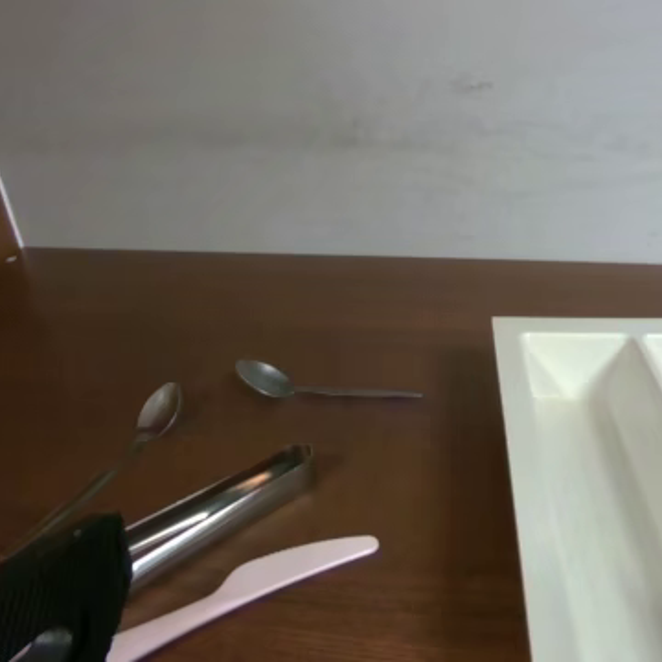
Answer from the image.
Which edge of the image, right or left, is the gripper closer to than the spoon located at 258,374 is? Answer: Right.
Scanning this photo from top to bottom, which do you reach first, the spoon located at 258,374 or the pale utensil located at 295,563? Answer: The spoon.
